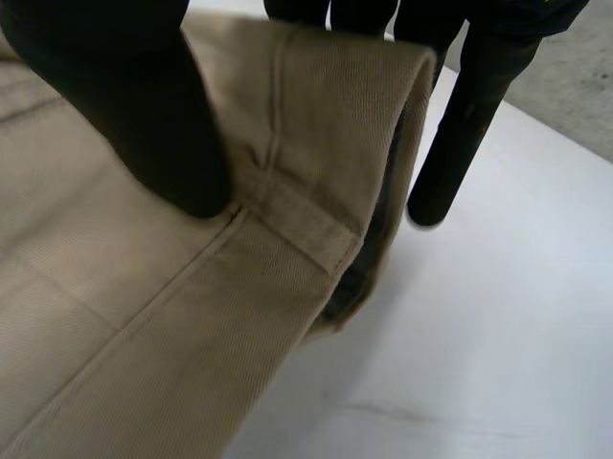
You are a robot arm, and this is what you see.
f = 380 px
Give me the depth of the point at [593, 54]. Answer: It's 443 mm away.
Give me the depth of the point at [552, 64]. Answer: It's 472 mm away.
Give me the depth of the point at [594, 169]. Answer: It's 429 mm away.
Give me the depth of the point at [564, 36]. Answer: It's 455 mm away.
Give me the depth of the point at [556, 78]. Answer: It's 476 mm away.
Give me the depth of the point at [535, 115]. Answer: It's 505 mm away.
